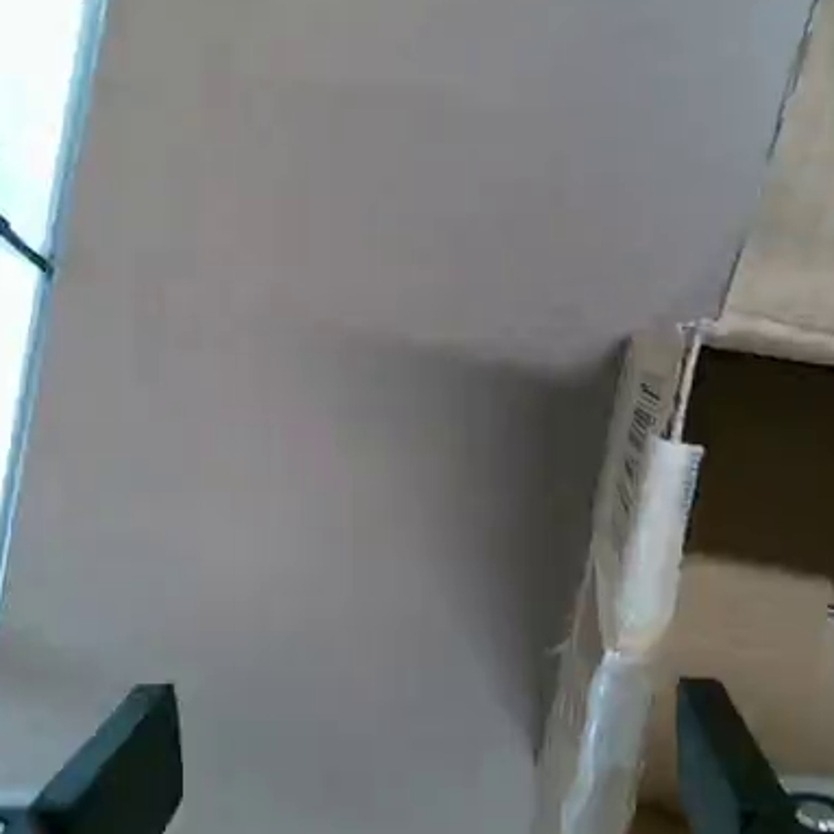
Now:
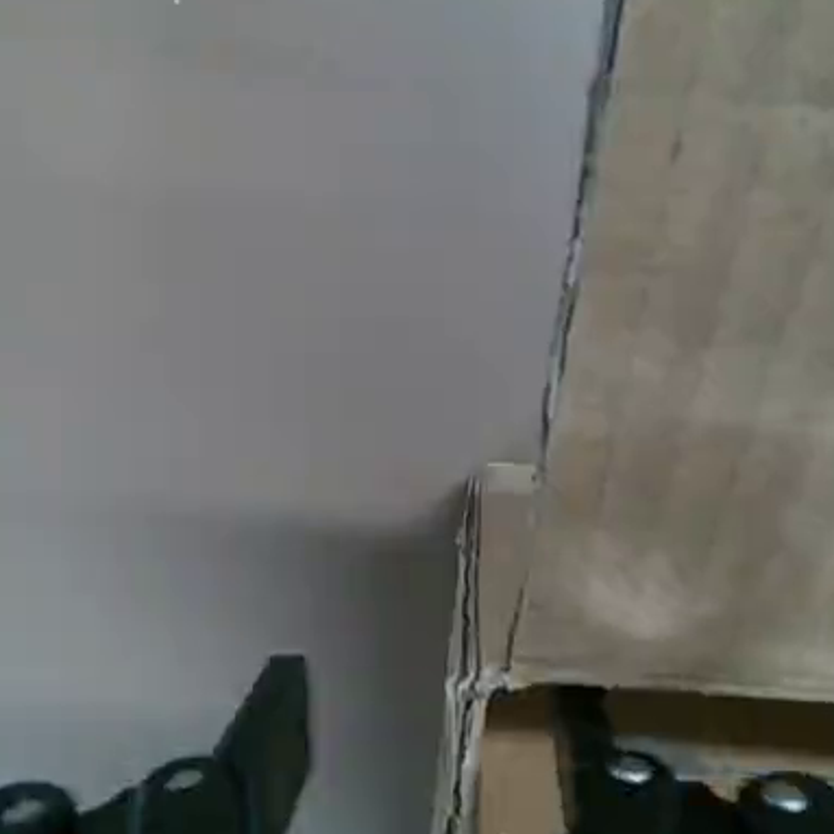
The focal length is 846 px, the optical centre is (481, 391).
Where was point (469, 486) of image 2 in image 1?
[615, 344]
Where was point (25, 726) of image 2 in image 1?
[240, 509]
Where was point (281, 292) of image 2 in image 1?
[478, 176]
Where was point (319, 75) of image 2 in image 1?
[524, 5]
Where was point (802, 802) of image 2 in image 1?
on the gripper
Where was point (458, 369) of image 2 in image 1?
[614, 248]
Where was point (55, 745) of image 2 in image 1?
[262, 527]
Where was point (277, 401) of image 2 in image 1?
[466, 264]
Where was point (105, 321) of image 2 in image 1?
[337, 190]
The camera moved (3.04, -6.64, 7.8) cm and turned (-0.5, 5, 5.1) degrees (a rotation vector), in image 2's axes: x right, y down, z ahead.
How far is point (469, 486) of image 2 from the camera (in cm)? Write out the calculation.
Match in image 1: (615, 344)
Lens distortion: small
Corrected for the turn = (615, 344) rotated by (0.5, -5, -5.1) degrees = (535, 329)
Parallax in y = 329 - 486 = -157 px
Pixels from centre = 329 - 391 = -62 px
Depth = (focal length * move down - pixels from centre * move ahead) / parallax = (846 * (-6.64) - (-62) * 7.8) / (-157) = (-5617.44 - (-483.6)) / (-157) = -5133.84 / (-157) = 32.7 cm
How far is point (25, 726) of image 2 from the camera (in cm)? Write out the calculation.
Match in image 1: (240, 509)
Lens distortion: small
Corrected for the turn = (240, 509) rotated by (0.5, -5, -5.1) degrees = (170, 530)
Parallax in y = 530 - 726 = -196 px
Pixels from centre = 530 - 391 = 139 px
Depth = (focal length * move down - pixels from centre * move ahead) / parallax = (846 * (-6.64) - 139 * 7.8) / (-196) = (-5617.44 - 1084.2) / (-196) = -6701.64 / (-196) = 34.2 cm
